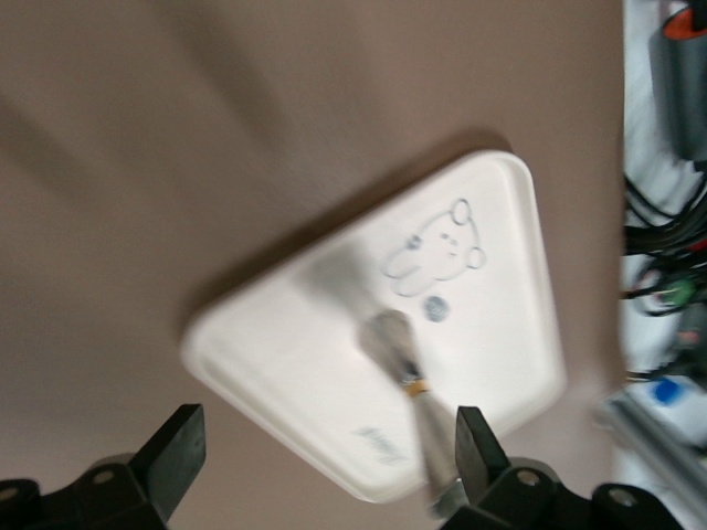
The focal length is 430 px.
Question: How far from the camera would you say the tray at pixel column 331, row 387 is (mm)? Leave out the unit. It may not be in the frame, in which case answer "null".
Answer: 306

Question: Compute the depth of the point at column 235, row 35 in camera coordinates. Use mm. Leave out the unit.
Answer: 163

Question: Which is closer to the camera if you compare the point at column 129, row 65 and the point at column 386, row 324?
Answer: point at column 129, row 65

